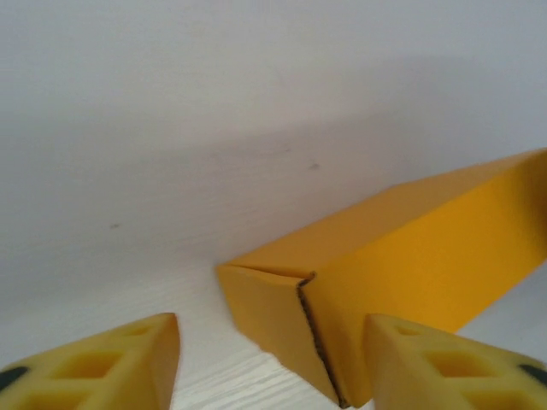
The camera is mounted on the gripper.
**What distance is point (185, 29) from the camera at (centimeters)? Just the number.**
20.1

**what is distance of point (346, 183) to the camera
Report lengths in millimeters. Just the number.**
230

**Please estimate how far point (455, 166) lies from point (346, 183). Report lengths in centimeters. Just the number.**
10.9

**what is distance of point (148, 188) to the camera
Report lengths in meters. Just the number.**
0.181

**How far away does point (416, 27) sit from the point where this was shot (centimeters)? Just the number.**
27.7

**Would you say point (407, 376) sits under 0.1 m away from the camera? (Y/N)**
Y.

